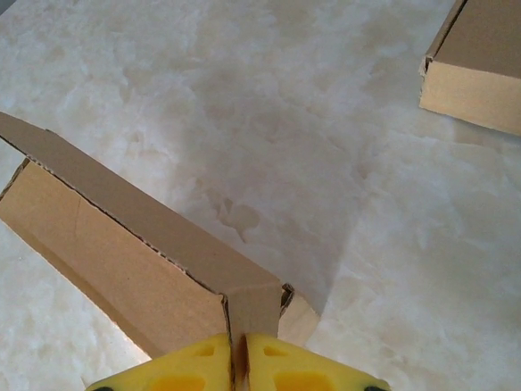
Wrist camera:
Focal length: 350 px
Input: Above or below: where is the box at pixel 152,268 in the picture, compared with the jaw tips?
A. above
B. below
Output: A
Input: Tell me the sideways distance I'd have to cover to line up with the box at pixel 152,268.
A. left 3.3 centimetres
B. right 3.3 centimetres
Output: A
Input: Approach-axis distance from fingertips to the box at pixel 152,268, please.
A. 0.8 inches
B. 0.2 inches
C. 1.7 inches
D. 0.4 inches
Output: C
